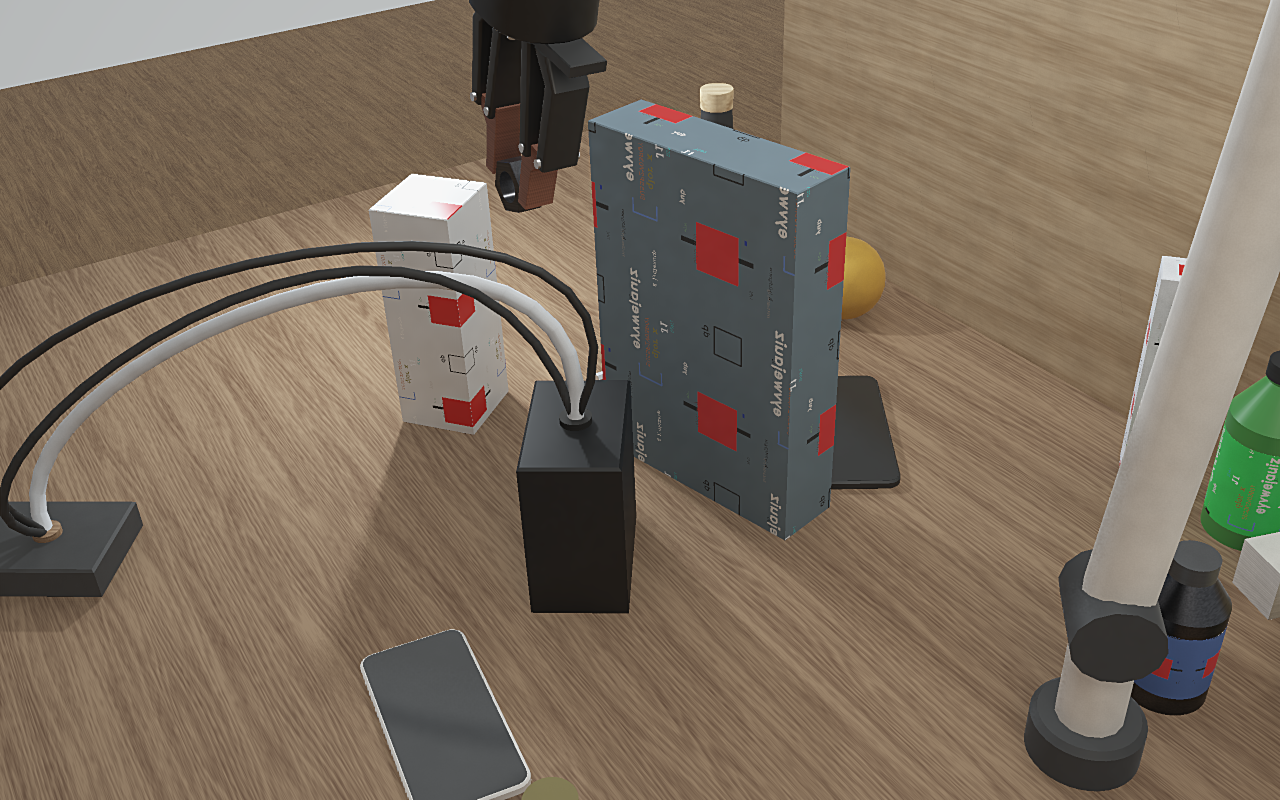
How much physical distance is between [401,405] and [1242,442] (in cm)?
67.9

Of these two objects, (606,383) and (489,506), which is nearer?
(606,383)

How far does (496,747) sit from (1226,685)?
48.4 cm

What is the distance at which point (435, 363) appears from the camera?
3.634 feet

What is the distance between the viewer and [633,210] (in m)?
0.967

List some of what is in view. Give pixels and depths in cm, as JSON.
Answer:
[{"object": "phone", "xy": [443, 721], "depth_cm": 85.1}]

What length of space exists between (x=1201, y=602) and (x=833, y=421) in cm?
29.4

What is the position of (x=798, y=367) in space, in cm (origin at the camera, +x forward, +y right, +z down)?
(92.4, 11.3, -2.3)

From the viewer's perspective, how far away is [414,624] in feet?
3.086

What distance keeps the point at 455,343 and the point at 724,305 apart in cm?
26.3

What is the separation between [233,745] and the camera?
2.791 feet

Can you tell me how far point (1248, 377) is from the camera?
1.357m

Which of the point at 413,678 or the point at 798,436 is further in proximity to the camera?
the point at 798,436

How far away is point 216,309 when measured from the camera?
0.809 meters

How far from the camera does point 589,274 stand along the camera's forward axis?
1.379 meters

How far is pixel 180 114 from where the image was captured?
4391 millimetres

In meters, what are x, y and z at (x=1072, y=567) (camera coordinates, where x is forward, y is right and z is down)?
(0.772, 0.257, 0.099)

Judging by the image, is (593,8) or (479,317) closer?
(593,8)
